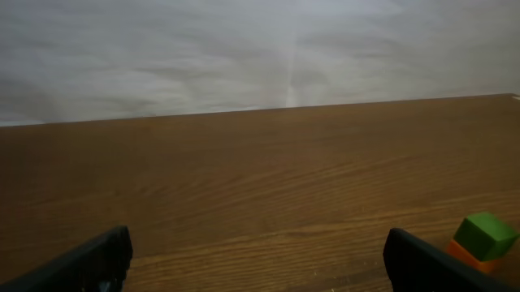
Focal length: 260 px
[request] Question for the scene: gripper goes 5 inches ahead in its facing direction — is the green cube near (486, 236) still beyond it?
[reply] no
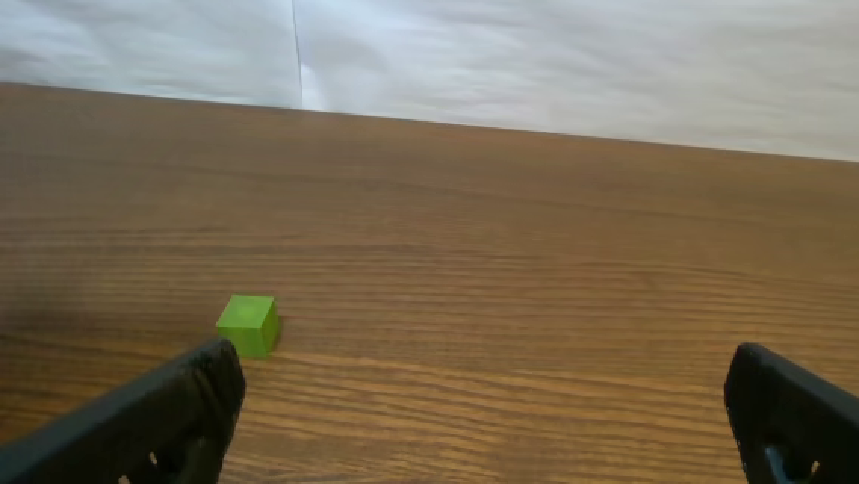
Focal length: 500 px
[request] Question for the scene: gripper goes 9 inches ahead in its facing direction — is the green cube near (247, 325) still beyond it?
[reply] no
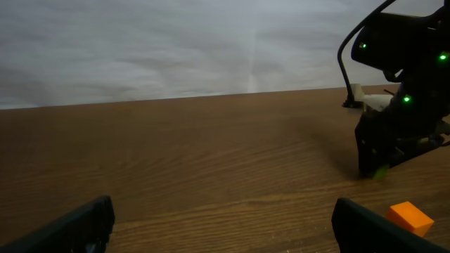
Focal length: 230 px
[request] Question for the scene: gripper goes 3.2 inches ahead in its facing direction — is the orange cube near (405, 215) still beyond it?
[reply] yes
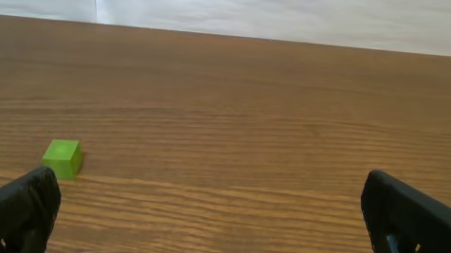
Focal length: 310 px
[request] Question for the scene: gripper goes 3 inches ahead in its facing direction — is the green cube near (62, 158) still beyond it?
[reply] yes
